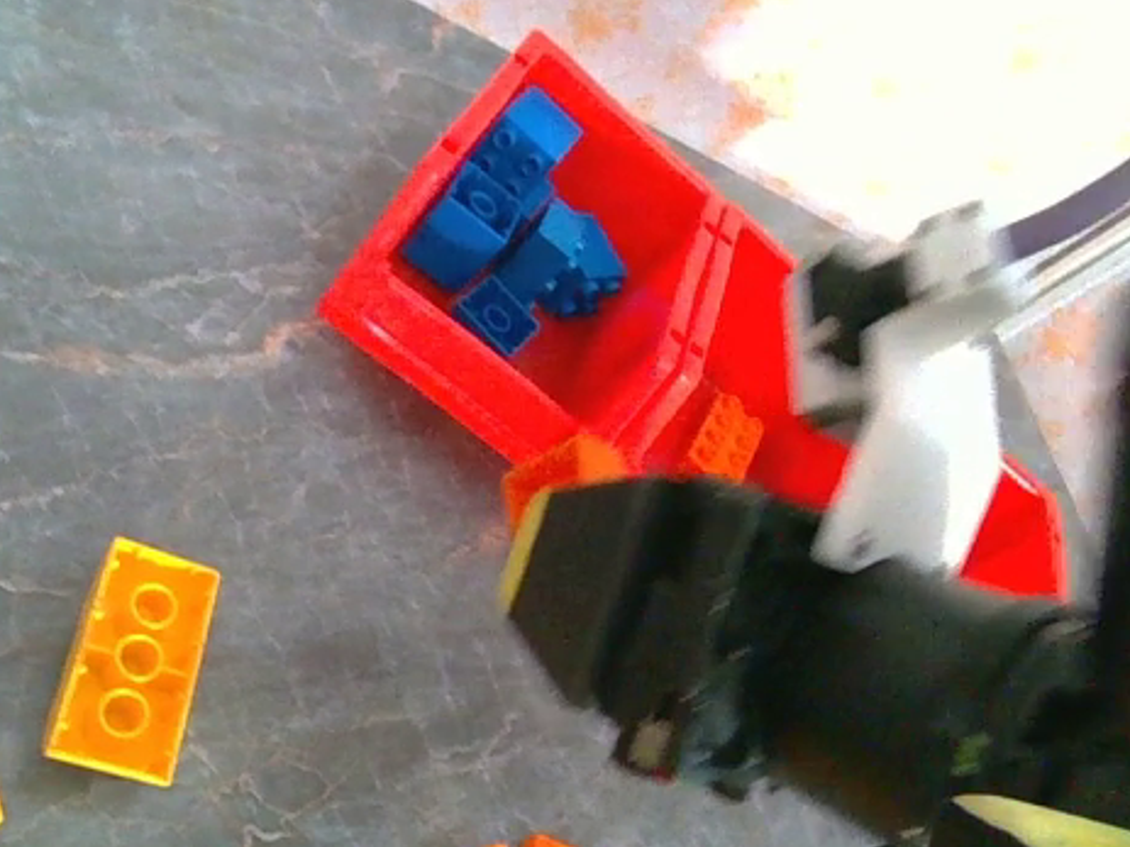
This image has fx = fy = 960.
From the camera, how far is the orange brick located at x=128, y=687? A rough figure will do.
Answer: 0.26 metres.
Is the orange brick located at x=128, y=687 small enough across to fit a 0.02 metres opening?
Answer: No.
